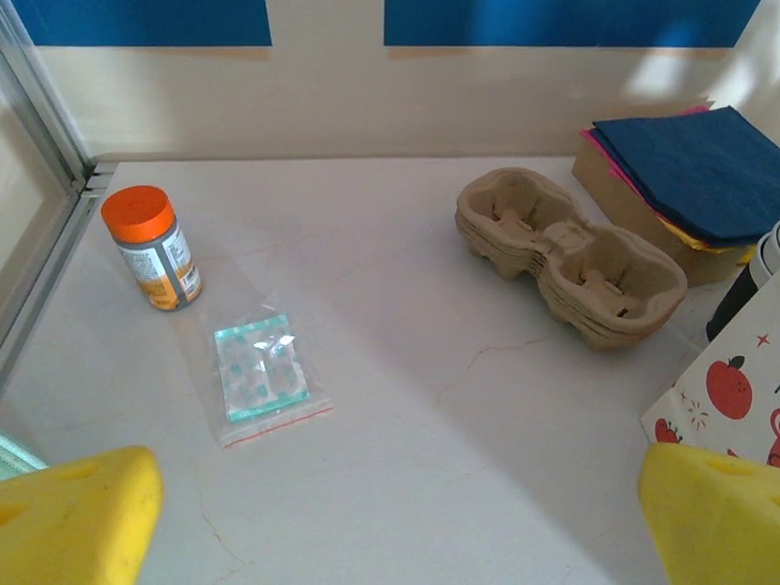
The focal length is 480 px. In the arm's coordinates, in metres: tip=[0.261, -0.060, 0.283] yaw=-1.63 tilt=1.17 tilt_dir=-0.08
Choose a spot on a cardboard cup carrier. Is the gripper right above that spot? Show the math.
Cardboard cup carrier: at (567, 256)
Going straight down, the gripper lands: below the picture
Error right in the picture ≈ 0.161 m
Error up in the picture ≈ 0.268 m
Picture right, in the arm's axes = (cos(yaw), sin(yaw)) = (cos(-1.63), sin(-1.63)) = (-0.059, -0.998)
Picture up, in the arm's axes = (-sin(yaw), cos(yaw)) = (0.998, -0.059)
Move = error right × picture right + error up × picture up = 0.161 × (-0.059, -0.998) + 0.268 × (0.998, -0.059) = (0.258, -0.176) m
Target = tip + move = (0.261, -0.060) + (0.258, -0.176) = (0.519, -0.236) m
Distance to move = √(0.258² + (-0.176)²) = 0.312 m
Lined up (within 0.02 m)? 0.312 ≥ 0.02, so no
